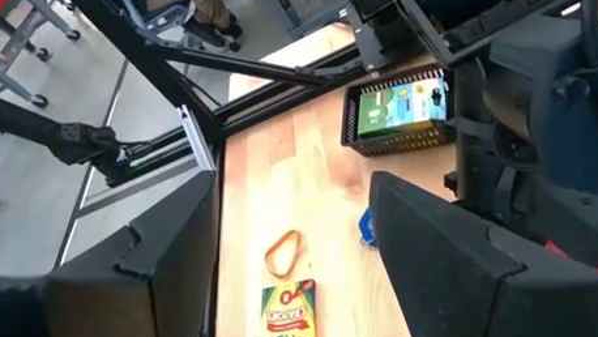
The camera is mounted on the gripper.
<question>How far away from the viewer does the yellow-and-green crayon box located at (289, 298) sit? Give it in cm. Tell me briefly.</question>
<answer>Close to 51 cm.</answer>
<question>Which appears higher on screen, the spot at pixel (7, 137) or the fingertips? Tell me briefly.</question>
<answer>In the picture, the spot at pixel (7, 137) appears higher than the fingertips.</answer>
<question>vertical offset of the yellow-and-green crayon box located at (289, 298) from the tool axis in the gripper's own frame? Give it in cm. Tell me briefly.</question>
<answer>33 cm down in the tool frame.</answer>
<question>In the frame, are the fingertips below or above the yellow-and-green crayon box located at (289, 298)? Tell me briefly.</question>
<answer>The fingertips appear above the yellow-and-green crayon box located at (289, 298) in the frame.</answer>
